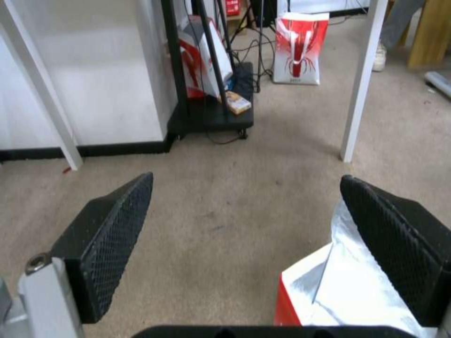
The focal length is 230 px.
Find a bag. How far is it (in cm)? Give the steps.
Pixel: (299, 32)
Edges: (275, 46), (320, 48)
Apparent size = sqrt((320 - 275)^2 + (48 - 46)^2) = 45 px
Actual size ≈ 25.8 cm
Distance = focal length * actual size / apparent size = 230 * 25.8 / 45 = 131.9 cm
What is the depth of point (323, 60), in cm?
167.9
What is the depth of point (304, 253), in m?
0.659
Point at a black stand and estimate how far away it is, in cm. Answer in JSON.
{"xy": [195, 115], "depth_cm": 112.8}
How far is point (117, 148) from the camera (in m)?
1.083
